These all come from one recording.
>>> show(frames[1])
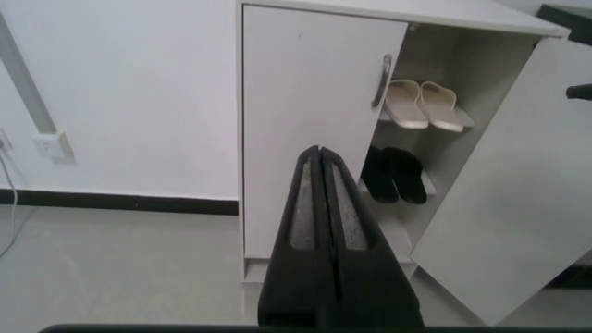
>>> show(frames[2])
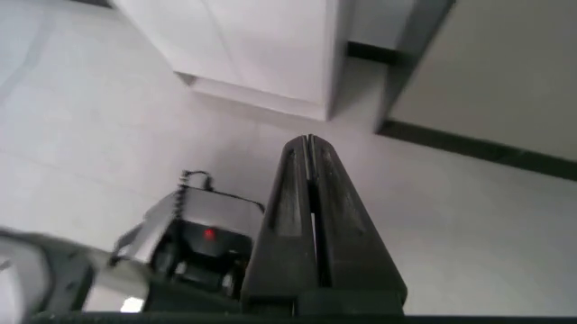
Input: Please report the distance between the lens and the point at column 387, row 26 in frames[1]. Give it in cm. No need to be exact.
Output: 46 cm.
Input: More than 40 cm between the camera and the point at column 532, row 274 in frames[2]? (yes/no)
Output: Yes.
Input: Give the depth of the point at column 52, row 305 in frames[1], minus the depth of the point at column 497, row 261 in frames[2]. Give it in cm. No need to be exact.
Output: -17 cm.
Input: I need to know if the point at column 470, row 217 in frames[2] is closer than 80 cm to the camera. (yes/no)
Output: No.
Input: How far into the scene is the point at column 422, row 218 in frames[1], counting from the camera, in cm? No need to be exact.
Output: 87 cm.
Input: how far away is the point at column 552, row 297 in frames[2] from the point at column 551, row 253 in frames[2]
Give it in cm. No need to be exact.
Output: 15 cm.
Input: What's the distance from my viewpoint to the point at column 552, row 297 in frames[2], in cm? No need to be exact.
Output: 100 cm.
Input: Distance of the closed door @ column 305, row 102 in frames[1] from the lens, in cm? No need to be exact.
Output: 53 cm.
